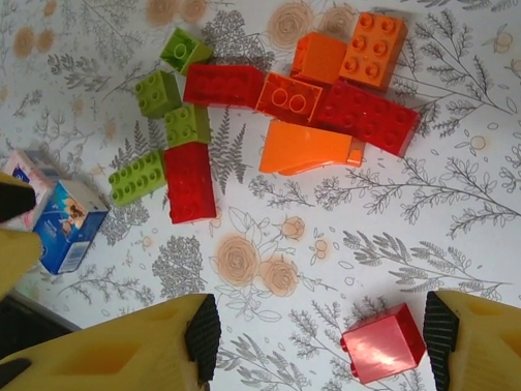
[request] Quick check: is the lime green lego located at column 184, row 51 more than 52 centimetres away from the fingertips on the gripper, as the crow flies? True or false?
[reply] False.
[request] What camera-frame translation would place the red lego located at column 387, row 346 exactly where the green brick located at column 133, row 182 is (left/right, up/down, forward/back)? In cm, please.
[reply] Left 20.8 centimetres; up 8.9 centimetres; forward 12.6 centimetres.
